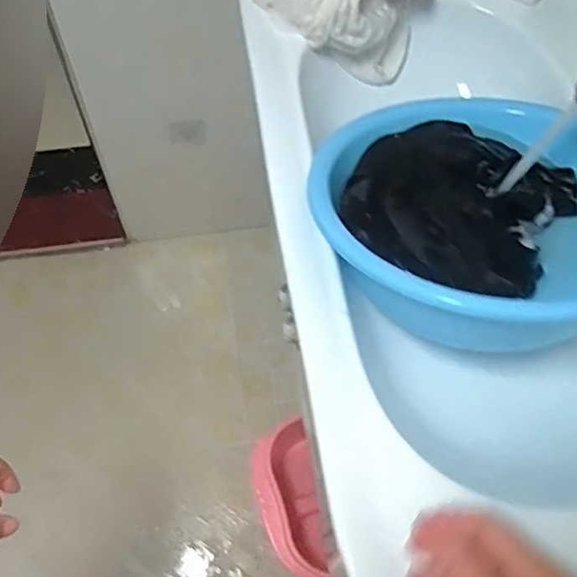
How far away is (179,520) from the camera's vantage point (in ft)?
4.06

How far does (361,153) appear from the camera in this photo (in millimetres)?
701

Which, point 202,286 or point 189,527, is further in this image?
point 202,286

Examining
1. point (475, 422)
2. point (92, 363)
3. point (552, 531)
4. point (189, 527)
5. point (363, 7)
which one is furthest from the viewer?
point (92, 363)

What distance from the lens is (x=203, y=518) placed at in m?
1.24

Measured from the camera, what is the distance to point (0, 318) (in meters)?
1.34

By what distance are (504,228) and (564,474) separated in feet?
0.85

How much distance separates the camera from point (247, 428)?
131.9 centimetres

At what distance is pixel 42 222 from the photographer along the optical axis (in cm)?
147.3

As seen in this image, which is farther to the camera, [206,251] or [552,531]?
[206,251]

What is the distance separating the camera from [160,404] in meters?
1.35

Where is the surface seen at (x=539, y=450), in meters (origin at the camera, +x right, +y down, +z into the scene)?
(0.230, 0.149, 0.580)

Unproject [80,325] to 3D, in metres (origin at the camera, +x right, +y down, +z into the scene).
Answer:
(-0.477, 0.085, 1.397)

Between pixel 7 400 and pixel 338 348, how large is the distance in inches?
38.62

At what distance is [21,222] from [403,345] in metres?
1.14

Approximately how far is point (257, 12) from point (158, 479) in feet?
3.07

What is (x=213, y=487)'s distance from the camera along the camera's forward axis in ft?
4.15

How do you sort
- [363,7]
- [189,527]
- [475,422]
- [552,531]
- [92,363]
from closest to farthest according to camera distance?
[552,531] < [475,422] < [363,7] < [189,527] < [92,363]

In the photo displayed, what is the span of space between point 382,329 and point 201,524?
2.515ft

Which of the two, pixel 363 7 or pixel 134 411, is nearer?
pixel 363 7

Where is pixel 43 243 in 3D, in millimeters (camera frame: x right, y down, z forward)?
(-590, -107, 1466)

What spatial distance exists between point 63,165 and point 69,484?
0.77 metres

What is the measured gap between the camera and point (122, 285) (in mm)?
1443
